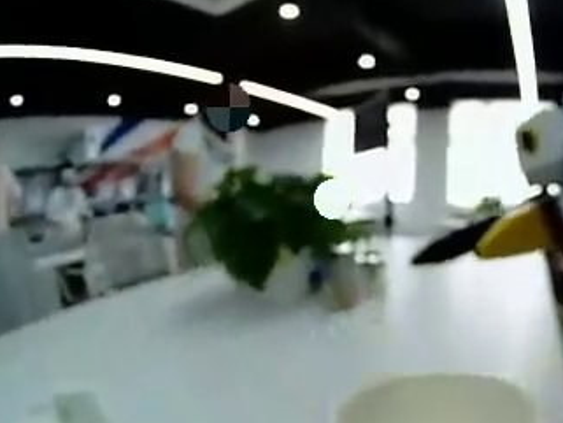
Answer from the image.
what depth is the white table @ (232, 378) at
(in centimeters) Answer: 47.3 centimeters from the camera.
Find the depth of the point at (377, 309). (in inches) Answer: 28.2 inches or so.
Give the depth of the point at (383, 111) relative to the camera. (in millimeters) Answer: The point at (383, 111) sits about 2084 millimeters away.
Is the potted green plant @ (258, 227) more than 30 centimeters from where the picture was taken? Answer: Yes
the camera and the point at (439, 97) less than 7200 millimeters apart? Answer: Yes
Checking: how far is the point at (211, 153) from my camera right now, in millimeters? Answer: Close to 1606 millimeters.
